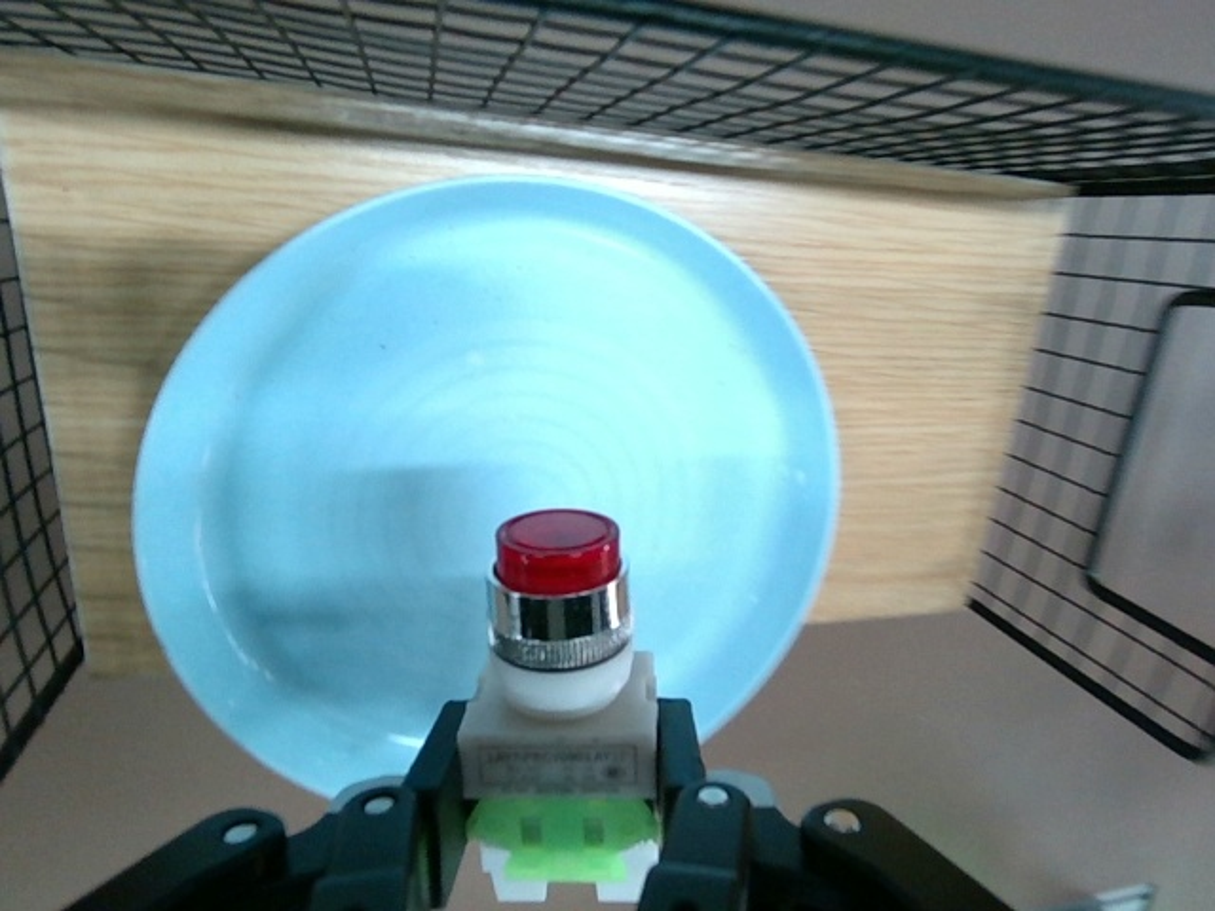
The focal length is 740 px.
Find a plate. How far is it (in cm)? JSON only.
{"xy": [287, 477], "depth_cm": 19.3}
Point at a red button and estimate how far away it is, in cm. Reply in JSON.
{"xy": [560, 629], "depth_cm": 13.2}
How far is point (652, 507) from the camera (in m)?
0.231
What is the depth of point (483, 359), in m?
0.198
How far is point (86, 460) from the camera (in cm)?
18.6
